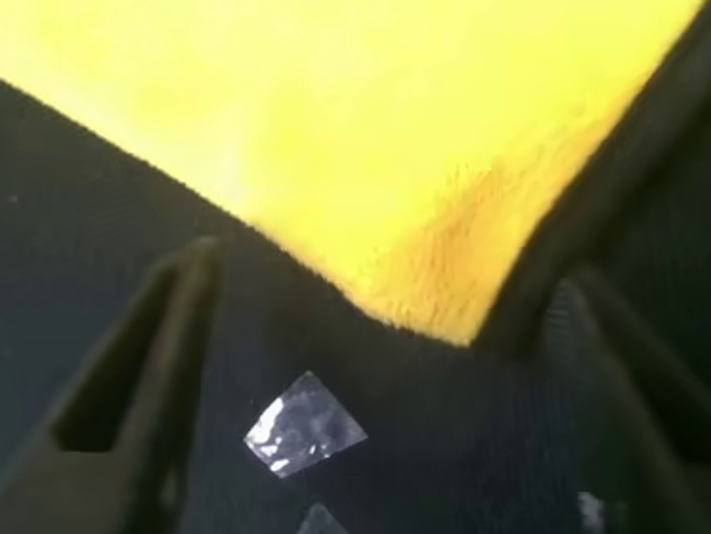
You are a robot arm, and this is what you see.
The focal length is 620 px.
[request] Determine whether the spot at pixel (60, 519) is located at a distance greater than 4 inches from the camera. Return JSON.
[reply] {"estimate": false}
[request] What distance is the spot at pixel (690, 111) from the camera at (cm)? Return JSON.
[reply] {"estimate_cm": 11.0}
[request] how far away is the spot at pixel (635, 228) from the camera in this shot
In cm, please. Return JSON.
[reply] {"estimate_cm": 11.8}
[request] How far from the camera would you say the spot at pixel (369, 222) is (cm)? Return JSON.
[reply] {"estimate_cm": 12.9}
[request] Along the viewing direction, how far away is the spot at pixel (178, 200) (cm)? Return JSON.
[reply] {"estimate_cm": 14.7}
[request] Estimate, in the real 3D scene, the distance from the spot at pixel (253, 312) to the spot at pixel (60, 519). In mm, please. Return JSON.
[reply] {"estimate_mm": 82}
